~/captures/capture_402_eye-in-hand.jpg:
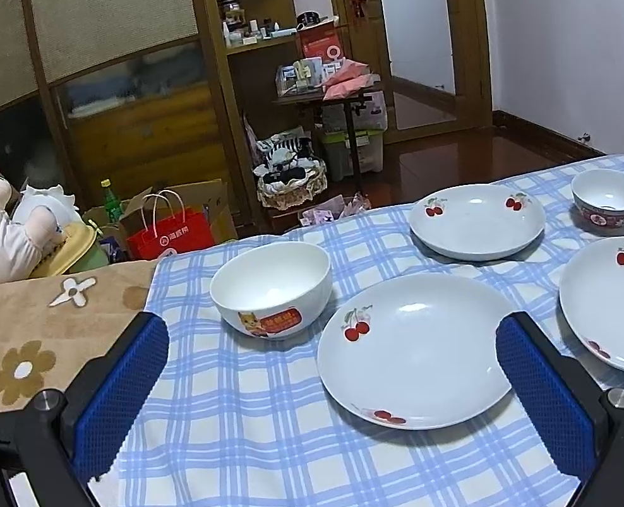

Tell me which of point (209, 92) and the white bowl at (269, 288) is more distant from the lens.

point (209, 92)

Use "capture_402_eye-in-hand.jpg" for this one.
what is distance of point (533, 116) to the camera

~1.83 m

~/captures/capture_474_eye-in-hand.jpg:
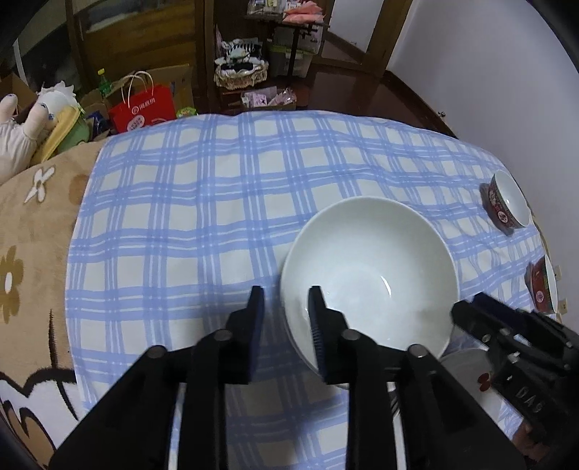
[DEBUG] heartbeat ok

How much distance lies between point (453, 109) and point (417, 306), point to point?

~1.68 m

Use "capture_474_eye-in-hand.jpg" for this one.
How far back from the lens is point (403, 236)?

~0.16 m

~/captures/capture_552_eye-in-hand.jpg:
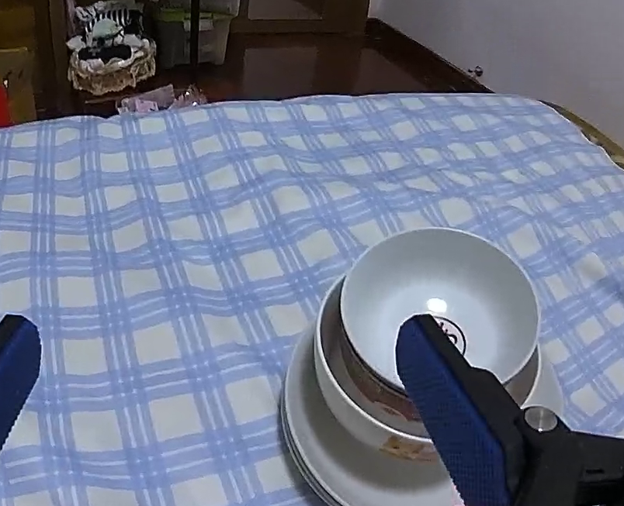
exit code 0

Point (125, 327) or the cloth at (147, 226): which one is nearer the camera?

point (125, 327)

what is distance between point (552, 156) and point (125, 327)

~0.56 m

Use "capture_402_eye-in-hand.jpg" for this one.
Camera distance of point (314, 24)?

~1.60 m

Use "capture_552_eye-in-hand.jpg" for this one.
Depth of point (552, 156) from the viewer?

~0.58 m

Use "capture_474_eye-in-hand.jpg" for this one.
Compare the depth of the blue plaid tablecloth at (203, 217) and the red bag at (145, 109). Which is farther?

the red bag

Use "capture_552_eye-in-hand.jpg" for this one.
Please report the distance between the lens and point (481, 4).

~1.66 m

